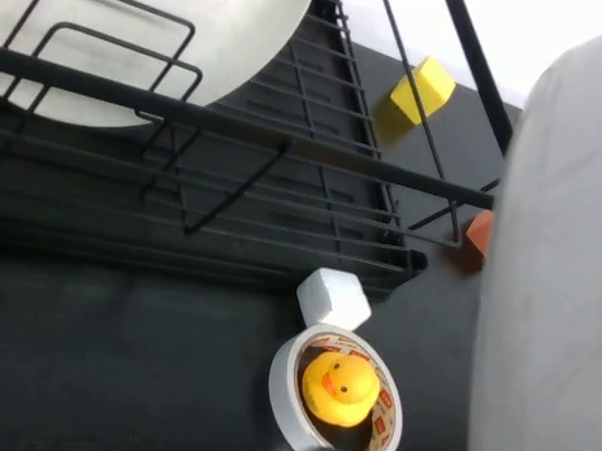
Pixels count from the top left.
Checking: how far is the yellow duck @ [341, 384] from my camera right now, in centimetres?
49.1 cm
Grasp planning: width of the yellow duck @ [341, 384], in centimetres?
4.9 cm
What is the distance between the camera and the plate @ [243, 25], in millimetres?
453 mm
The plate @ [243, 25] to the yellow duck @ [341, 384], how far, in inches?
8.8 in
